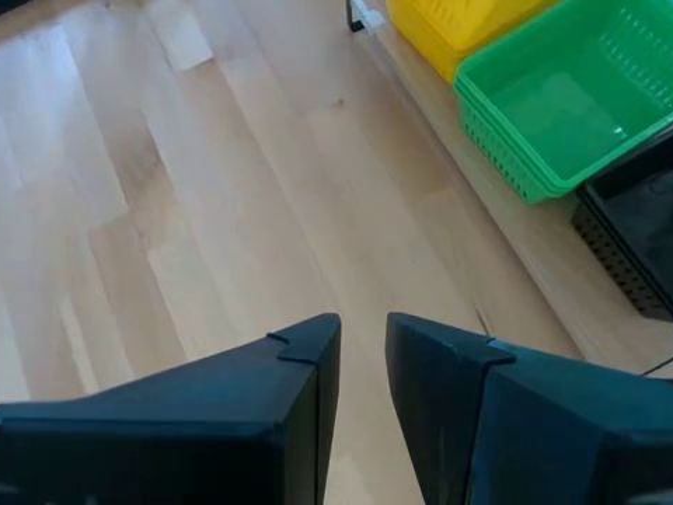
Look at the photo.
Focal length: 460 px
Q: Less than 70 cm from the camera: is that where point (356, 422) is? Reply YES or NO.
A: YES.
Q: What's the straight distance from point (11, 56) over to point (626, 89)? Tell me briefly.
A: Looks like 62.4 cm.
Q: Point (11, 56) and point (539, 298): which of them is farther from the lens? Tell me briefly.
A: Point (11, 56) is deeper.
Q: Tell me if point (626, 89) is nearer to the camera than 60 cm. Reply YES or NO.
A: YES.
